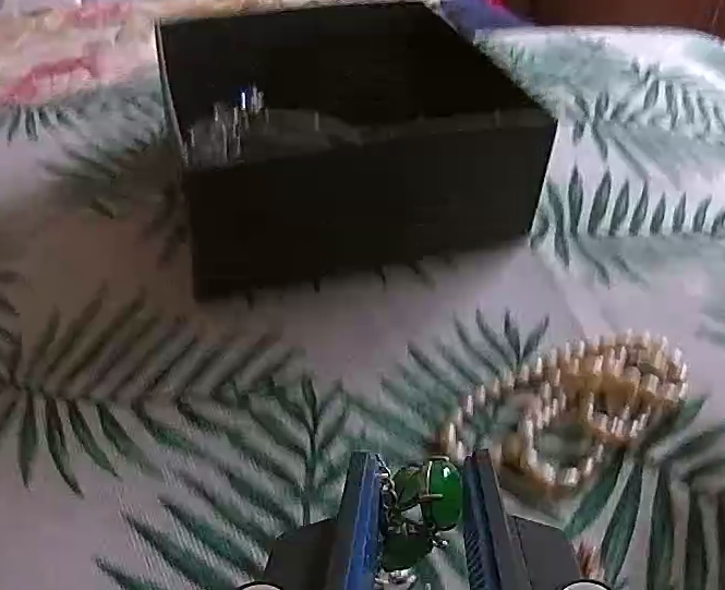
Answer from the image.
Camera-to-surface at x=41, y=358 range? 205 mm
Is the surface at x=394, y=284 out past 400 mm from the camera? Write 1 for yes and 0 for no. 0
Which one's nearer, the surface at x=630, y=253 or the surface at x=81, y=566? the surface at x=81, y=566
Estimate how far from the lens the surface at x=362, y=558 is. 91 mm
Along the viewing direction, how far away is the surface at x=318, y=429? 191 mm
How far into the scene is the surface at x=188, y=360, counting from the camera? 207 mm
